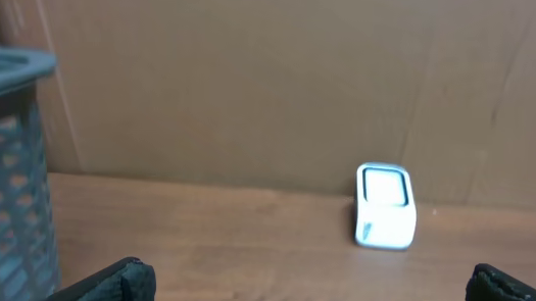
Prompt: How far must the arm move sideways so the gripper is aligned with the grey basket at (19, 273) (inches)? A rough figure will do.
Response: Left 10 inches.

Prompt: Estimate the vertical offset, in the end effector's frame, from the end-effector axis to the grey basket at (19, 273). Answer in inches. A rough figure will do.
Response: Down 6 inches.

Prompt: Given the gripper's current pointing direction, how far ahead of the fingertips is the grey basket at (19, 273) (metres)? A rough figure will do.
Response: About 0.15 metres.

